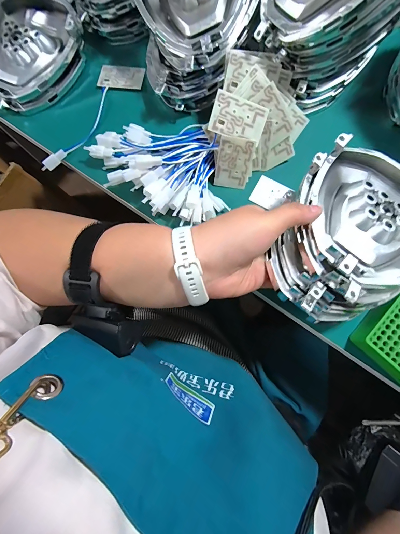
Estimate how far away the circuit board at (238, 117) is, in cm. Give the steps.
Opposite edges: (212, 109), (264, 127)
Real size ≈ 5.9 cm
Apparent size = sqrt((264 - 212)^2 + (127 - 109)^2) = 55 px
Focal length ≈ 260 px
Depth = focal length * real size / apparent size = 260 * 5.9 / 55 = 27.9 cm
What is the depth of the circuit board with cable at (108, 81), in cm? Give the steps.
Opposite edges: (42, 168), (143, 69)
Real size ≈ 18.9 cm
Apparent size = sqrt((143 - 42)^2 + (168 - 69)^2) = 141 px
Depth = focal length * real size / apparent size = 260 * 18.9 / 141 = 34.9 cm
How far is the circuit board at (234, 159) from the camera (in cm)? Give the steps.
Opposite edges: (238, 137), (230, 188)
Real size ≈ 6.1 cm
Apparent size = sqrt((238 - 230)^2 + (188 - 137)^2) = 52 px
Depth = focal length * real size / apparent size = 260 * 6.1 / 52 = 30.5 cm
